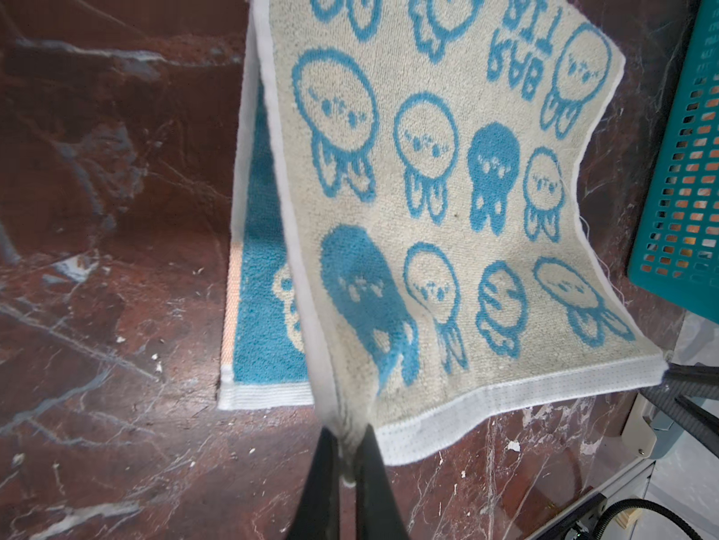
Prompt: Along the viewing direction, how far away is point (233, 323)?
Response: approximately 15 cm

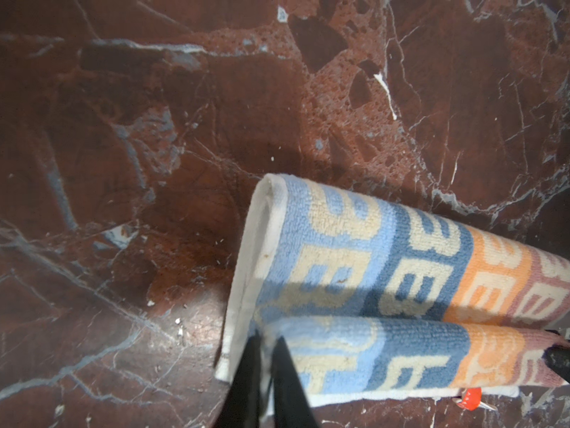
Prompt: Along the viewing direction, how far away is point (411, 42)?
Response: approximately 14 cm

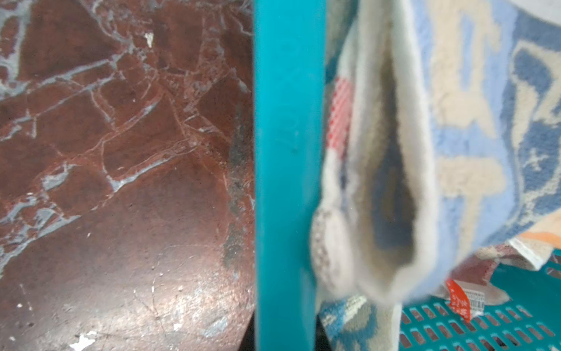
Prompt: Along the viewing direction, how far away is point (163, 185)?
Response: approximately 14 cm

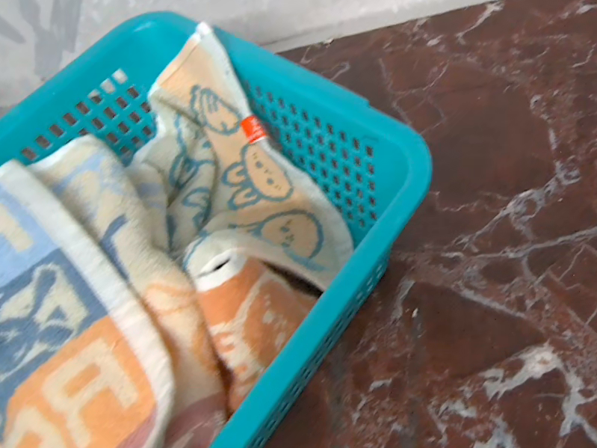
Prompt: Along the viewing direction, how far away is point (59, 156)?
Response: approximately 38 cm

